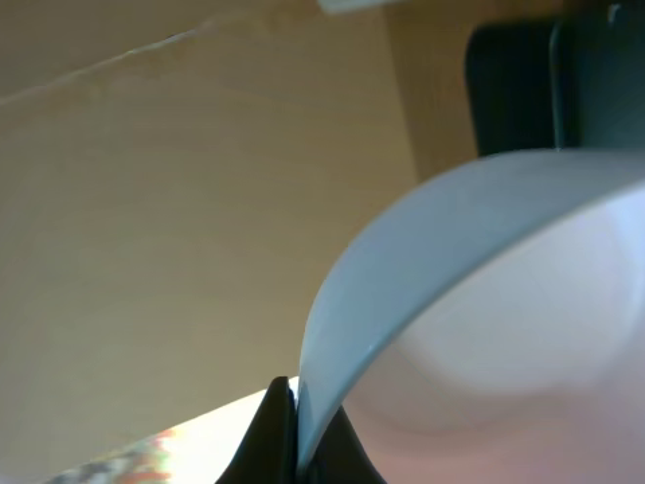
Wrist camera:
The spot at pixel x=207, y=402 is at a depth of 51.4 centimeters.
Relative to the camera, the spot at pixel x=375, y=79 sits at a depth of 41.3 centimeters.
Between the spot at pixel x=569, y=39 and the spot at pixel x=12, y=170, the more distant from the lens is the spot at pixel x=12, y=170.
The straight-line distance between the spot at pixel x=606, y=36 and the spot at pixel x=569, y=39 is 1.5 centimeters.
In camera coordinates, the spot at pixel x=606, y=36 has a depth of 17.9 centimeters.
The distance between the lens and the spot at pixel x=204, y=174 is 41.0 centimeters.
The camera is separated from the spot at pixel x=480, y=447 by 14.0 centimeters.
